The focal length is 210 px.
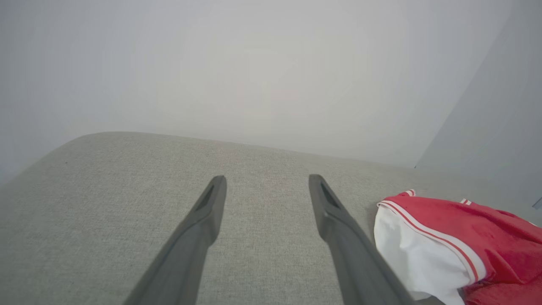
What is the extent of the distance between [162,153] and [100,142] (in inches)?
5.05

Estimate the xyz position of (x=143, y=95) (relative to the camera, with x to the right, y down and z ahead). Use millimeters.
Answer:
(-314, -124, 508)

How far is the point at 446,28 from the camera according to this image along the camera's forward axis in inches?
19.72

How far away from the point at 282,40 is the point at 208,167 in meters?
0.343

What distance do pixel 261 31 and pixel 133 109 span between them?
0.374m

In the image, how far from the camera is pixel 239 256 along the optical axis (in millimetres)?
215

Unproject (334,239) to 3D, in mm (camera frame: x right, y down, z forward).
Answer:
(23, 34, 74)

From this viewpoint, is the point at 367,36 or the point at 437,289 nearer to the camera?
the point at 437,289

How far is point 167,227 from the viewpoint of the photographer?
0.232 m

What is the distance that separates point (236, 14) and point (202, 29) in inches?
3.22

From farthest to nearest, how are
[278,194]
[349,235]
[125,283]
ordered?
[278,194], [125,283], [349,235]

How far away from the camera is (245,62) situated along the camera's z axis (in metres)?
0.497

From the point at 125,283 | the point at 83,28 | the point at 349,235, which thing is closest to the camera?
the point at 349,235

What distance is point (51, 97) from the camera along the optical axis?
477 millimetres

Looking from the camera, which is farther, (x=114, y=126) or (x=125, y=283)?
(x=114, y=126)

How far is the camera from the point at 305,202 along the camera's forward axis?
284 millimetres

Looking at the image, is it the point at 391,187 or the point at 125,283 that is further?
the point at 391,187

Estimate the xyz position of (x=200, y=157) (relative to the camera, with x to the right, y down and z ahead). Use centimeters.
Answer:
(-11.8, 2.1, 35.2)

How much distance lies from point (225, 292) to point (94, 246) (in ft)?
0.481

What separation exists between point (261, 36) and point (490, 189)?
55.6 centimetres

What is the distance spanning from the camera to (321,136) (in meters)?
0.634

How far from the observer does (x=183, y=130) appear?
57.1cm

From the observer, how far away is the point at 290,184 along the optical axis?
12.27 inches
